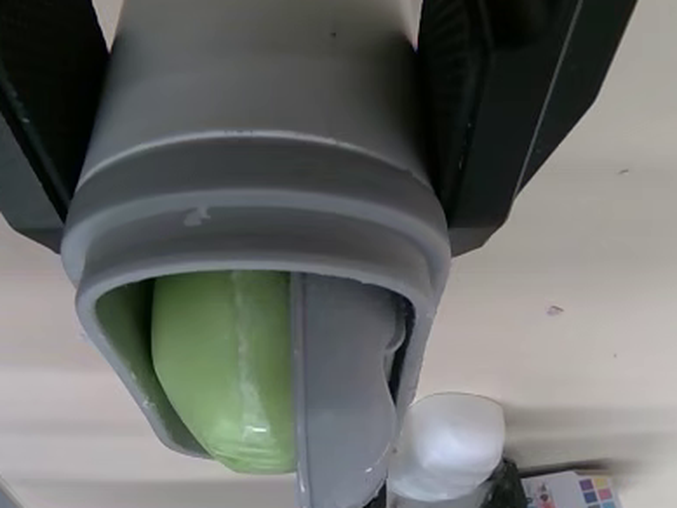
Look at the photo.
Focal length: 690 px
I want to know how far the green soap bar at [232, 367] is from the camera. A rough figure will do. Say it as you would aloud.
seven centimetres
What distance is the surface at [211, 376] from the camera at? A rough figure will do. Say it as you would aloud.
seven centimetres
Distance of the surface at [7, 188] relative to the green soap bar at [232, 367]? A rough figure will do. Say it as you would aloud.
three centimetres
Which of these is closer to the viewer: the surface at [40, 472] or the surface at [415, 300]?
the surface at [415, 300]
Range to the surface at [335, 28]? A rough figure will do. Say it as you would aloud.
eight centimetres
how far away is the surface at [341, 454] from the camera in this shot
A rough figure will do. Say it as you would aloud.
seven centimetres
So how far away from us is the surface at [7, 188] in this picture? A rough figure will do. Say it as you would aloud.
seven centimetres
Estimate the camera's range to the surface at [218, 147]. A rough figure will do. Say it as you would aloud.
seven centimetres
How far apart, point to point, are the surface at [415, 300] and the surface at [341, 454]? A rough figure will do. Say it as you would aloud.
two centimetres
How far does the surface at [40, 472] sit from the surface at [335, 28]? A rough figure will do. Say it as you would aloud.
thirty-nine centimetres
